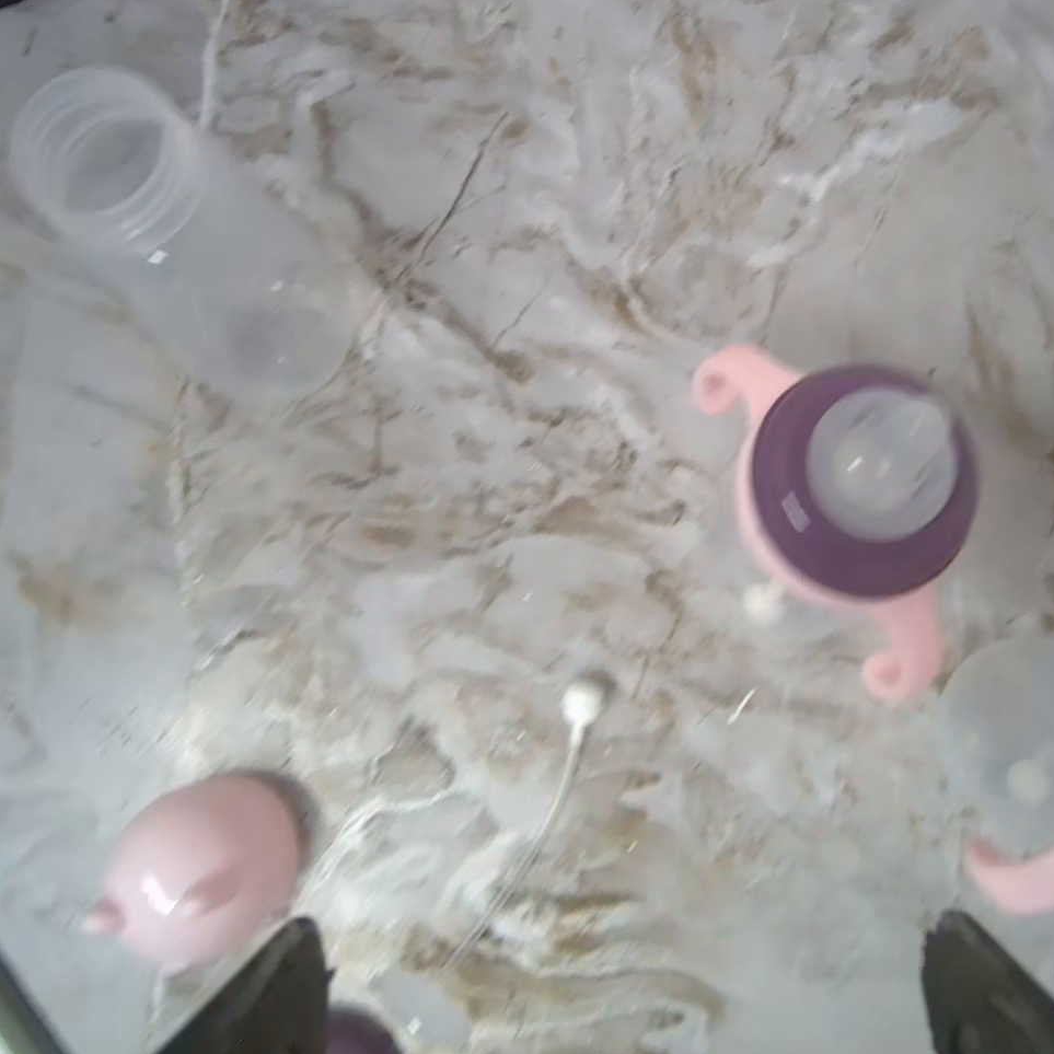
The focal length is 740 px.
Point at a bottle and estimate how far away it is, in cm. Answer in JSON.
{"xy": [125, 177], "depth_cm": 24.3}
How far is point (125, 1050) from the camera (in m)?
0.316
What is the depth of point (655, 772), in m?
0.337
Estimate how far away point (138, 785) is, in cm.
33.3
